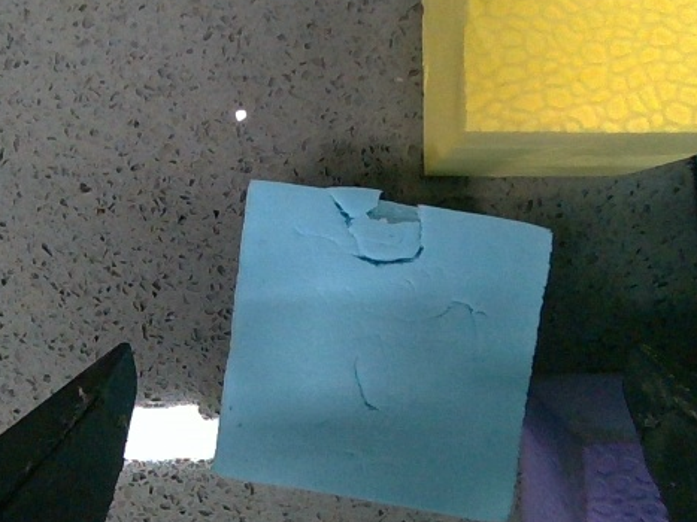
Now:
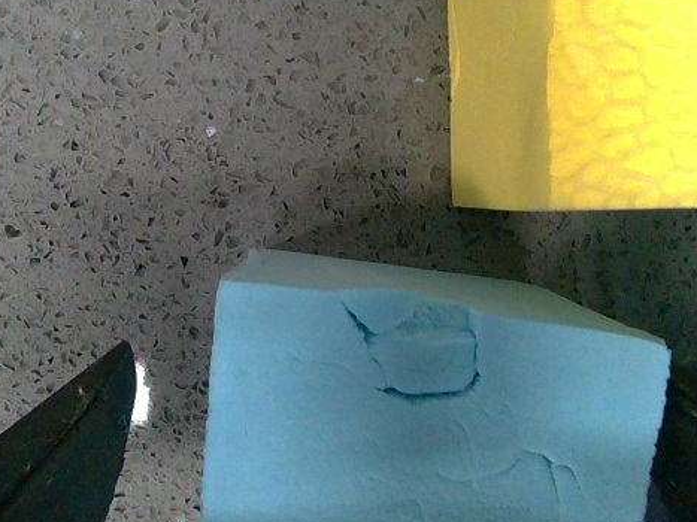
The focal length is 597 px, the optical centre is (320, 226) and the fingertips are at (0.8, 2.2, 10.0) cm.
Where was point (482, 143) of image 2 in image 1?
[436, 111]
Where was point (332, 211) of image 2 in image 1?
[331, 177]
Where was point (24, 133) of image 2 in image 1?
[99, 113]
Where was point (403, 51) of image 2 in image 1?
[388, 58]
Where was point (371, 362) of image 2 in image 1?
[350, 237]
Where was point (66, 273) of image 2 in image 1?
[124, 221]
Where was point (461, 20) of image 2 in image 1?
[429, 31]
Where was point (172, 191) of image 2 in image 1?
[209, 160]
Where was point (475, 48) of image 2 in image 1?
[435, 49]
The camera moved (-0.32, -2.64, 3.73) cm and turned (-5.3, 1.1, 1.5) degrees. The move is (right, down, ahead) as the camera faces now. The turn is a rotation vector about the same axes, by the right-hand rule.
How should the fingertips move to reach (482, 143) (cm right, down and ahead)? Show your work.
Match in image 1: (436, 111)
Lens distortion: small
With the camera's turn undone = (436, 111) rotated by (5.3, -1.1, -1.5) degrees = (423, 50)
Parallax in y = 50 - 143 = -93 px
Pixels from centre = 50 - 226 = -176 px
Depth = (focal length · move down - pixels from centre · move ahead) / parallax = (597 · (-2.64) - (-176) · 3.73) / (-93) = (-1576.08 - (-656.48)) / (-93) = -919.6 / (-93) = 9.9 cm
Right of the camera = (x - centre x) · depth / focal length = (482 - 320) · 9.9 / 597 = 2.7 cm
Down from the camera = (y - centre y) · depth / focal length = (143 - 226) · 9.9 / 597 = -1.4 cm
Offset = (right, down, depth) - fingertips = (2.7, -1.4, 9.9) - (0.8, 2.2, 10.0) = (1.9, -3.6, -0.1) cm
If I closed now, would that point be between the fingertips? no
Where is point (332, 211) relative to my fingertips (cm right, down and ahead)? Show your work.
Match in image 1: (331, 177)
Lens distortion: small
With the camera's turn undone = (331, 177) rotated by (5.3, -1.1, -1.5) degrees = (318, 121)
Parallax in y = 121 - 211 = -90 px
Pixels from centre = 121 - 226 = -105 px
Depth = (focal length · move down - pixels from centre · move ahead) / parallax = (597 · (-2.64) - (-105) · 3.73) / (-90) = (-1576.08 - (-391.65)) / (-90) = -1184.43 / (-90) = 13.2 cm
Right of the camera = (x - centre x) · depth / focal length = (332 - 320) · 13.2 / 597 = 0.3 cm
Down from the camera = (y - centre y) · depth / focal length = (211 - 226) · 13.2 / 597 = -0.3 cm
Offset = (right, down, depth) - fingertips = (0.3, -0.3, 13.2) - (0.8, 2.2, 10.0) = (-0.5, -2.5, 3.2) cm
If I closed now, would that point be between the fingertips? no
